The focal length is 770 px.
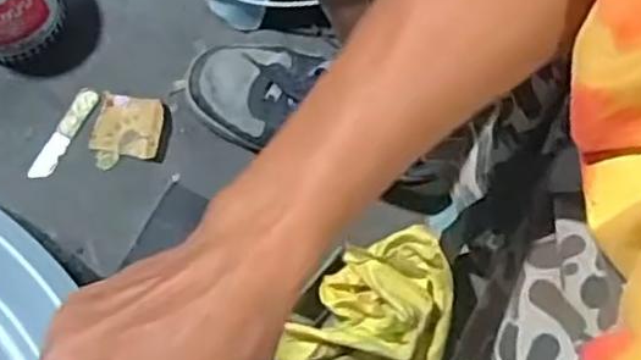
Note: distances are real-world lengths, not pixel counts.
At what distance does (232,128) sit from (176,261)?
0.383m

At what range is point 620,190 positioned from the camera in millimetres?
343

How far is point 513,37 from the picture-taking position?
12.99 inches

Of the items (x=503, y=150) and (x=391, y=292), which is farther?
(x=391, y=292)

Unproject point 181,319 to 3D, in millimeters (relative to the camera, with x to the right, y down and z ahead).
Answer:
(-55, 55, 300)

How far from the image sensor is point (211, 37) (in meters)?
0.749

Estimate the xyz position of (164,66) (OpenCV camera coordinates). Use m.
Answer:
(-0.154, -0.112, 0.740)

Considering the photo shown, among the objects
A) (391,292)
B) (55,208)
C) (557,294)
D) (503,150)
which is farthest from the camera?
(55,208)

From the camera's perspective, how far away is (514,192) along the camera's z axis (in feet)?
1.522

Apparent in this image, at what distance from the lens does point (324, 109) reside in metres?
0.326

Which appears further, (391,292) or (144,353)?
(391,292)

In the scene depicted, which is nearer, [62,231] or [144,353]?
[144,353]

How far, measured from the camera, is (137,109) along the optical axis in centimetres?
72.7

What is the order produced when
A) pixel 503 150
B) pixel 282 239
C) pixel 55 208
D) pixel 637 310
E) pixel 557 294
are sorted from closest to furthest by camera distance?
pixel 637 310, pixel 282 239, pixel 557 294, pixel 503 150, pixel 55 208

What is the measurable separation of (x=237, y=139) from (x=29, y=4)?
0.737ft

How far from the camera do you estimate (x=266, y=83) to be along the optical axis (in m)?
0.691

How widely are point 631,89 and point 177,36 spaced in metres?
0.515

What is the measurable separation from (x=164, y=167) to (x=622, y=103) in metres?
0.471

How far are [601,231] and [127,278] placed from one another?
20.0 cm

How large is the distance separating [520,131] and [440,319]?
9.43 inches

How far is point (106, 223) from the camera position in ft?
2.277

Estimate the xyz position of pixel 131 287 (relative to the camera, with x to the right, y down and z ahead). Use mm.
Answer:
(-80, 46, 319)

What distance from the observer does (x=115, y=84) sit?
0.731 m
